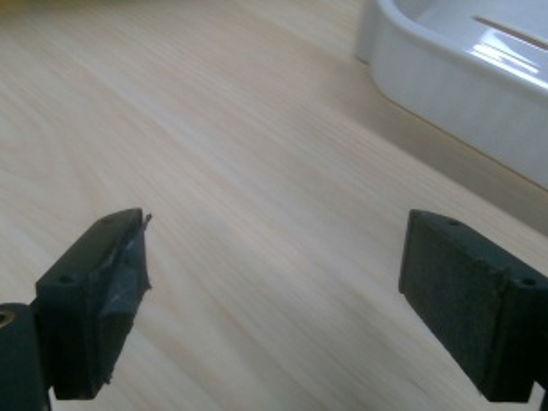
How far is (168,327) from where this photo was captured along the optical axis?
0.414 ft

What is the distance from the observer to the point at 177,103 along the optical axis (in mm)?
172

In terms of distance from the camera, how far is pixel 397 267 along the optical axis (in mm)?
137

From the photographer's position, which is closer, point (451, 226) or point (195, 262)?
point (451, 226)

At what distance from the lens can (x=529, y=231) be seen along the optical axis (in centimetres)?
14.4

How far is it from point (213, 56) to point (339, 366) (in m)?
0.145

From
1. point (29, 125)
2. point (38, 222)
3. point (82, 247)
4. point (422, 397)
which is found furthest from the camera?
point (29, 125)

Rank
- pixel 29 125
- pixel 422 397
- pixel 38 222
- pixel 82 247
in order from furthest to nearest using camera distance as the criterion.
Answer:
pixel 29 125 → pixel 38 222 → pixel 422 397 → pixel 82 247

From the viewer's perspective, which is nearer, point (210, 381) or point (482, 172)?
point (210, 381)

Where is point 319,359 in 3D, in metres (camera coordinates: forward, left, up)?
(0.123, -0.014, -0.048)

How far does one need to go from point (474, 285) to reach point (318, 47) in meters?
0.145

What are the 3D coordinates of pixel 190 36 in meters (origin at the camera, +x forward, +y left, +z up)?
(0.193, 0.042, 0.085)

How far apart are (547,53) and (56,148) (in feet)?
0.716

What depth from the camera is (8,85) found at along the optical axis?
0.583ft

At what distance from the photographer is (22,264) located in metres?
0.135

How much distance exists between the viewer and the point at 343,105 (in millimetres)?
171

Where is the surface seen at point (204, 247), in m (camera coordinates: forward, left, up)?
(0.140, 0.025, -0.015)

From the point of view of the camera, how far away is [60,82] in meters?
0.179

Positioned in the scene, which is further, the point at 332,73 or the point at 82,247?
the point at 332,73

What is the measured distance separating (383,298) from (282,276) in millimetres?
34

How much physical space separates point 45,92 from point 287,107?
0.374ft

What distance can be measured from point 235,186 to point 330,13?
0.110 m

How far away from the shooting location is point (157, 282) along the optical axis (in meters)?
0.133
